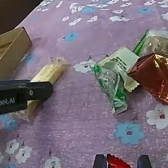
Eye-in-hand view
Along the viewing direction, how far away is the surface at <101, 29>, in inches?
11.0 in
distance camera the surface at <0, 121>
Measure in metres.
0.241 m
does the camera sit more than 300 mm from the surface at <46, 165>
no
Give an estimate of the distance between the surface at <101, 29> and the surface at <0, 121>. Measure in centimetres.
18.8 cm
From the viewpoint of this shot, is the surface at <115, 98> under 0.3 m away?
yes
